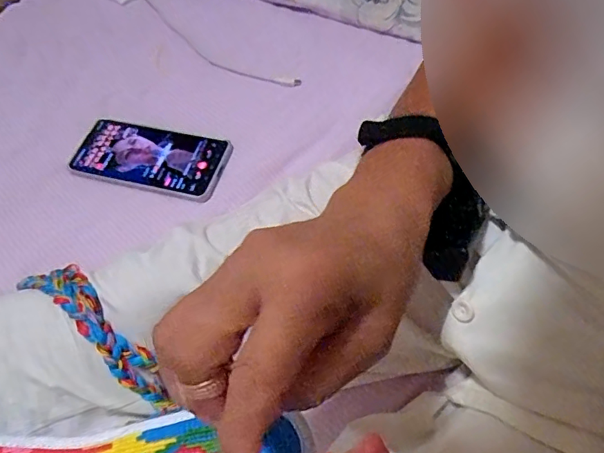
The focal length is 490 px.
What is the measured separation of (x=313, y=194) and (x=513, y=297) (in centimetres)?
16.0

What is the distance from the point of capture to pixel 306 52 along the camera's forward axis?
59.6 centimetres

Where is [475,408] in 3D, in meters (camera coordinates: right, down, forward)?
(0.115, 0.121, 0.324)

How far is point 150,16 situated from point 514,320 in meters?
0.61

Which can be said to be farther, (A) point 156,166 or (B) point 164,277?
(A) point 156,166

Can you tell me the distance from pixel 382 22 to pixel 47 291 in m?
0.48

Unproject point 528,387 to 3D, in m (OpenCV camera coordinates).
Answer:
(0.139, 0.099, 0.299)

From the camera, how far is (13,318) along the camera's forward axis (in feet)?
1.17

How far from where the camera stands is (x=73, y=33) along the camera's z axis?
2.213ft

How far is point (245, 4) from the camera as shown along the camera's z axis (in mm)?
645

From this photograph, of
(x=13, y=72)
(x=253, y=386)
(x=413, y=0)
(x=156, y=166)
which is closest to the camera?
(x=253, y=386)

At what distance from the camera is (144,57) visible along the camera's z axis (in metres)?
0.62

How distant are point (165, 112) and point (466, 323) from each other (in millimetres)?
389

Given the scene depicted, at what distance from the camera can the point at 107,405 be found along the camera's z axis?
34.8cm

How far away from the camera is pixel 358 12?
0.61m

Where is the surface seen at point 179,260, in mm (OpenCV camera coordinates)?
(-87, 24, 347)

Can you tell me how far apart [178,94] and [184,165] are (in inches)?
4.33

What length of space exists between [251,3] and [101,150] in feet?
0.94

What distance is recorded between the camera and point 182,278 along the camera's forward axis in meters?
0.34

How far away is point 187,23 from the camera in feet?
2.13

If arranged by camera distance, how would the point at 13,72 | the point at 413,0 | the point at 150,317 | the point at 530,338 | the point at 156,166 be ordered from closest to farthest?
the point at 530,338, the point at 150,317, the point at 156,166, the point at 413,0, the point at 13,72

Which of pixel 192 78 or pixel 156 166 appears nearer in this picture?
pixel 156 166

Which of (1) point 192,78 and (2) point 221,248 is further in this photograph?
(1) point 192,78
